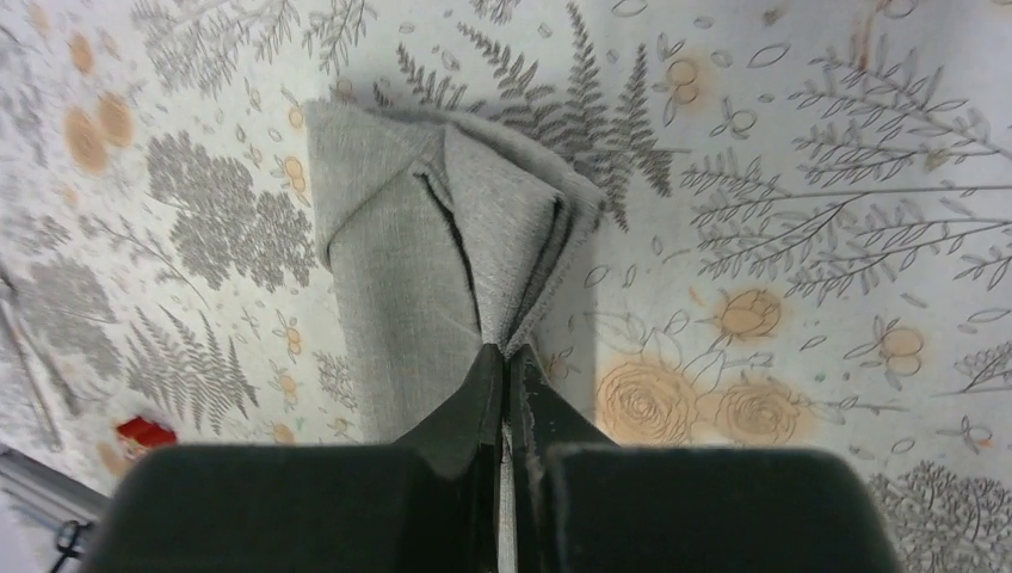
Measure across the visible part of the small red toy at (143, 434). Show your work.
True size ~ 3.4 cm
Edge pixels: (121, 445), (163, 426)
Size in the image = sqrt((163 - 121)**2 + (445 - 426)**2) = 46 px
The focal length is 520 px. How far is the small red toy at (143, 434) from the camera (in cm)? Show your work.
Depth = focal length * true size / size in the image = 520 * 3.4 / 46 = 38.4 cm
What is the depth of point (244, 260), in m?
0.288
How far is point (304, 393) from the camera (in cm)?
30.4
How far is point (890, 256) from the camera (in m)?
0.154
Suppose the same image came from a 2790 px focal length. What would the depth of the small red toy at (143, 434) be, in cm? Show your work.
Depth = focal length * true size / size in the image = 2790 * 3.4 / 46 = 206.2 cm
